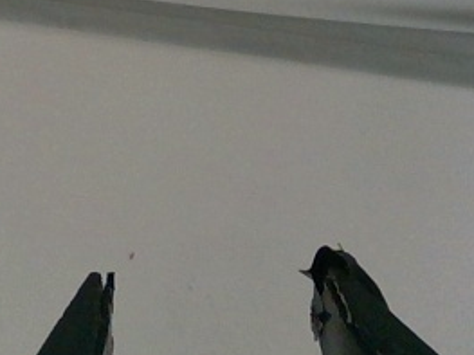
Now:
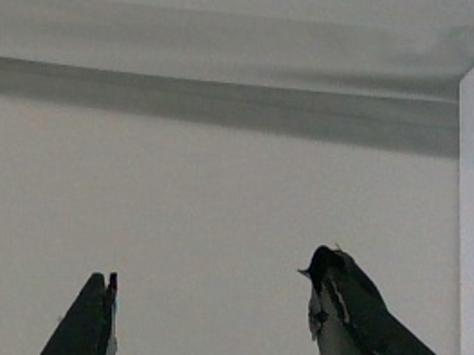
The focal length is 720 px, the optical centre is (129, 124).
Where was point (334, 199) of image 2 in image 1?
[417, 139]
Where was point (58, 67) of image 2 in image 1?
[129, 3]
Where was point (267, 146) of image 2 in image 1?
[347, 85]
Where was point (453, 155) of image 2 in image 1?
out of view
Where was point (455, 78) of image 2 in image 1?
out of view
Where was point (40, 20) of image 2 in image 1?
out of view
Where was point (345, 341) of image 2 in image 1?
on the gripper
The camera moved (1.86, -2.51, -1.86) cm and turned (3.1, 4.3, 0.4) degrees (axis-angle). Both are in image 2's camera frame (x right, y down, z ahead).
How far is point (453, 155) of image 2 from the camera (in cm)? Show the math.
Match in image 1: out of view, so can't triangulate
Depth by eye: about 75.2 cm
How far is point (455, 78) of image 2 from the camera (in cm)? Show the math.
Match in image 1: out of view, so can't triangulate
Depth by eye: about 73.2 cm
